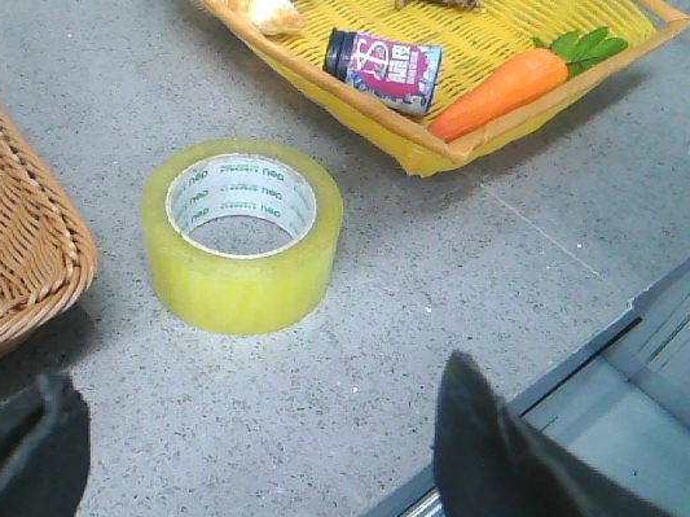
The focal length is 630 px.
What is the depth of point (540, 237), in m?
0.41
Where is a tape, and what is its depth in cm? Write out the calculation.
Position in the image: (223, 292)
Edge pixels: (144, 237), (337, 237)
Apparent span = 337 - 144 = 193 px
Real span: about 10.0 cm
Depth = focal length * real span / apparent span = 630 * 10.0 / 193 = 32.6 cm
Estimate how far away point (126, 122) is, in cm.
45.7
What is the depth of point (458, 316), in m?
0.36
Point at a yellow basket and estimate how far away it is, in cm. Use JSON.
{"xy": [482, 38], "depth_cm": 54.6}
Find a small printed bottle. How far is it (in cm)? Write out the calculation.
Position in the image: (396, 71)
Edge pixels: (325, 60), (436, 82)
Apparent span = sqrt((436 - 325)^2 + (82 - 60)^2) = 113 px
Real span: about 7.7 cm
Depth = focal length * real span / apparent span = 630 * 7.7 / 113 = 42.9 cm
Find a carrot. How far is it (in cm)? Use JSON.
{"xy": [534, 71], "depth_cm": 44.6}
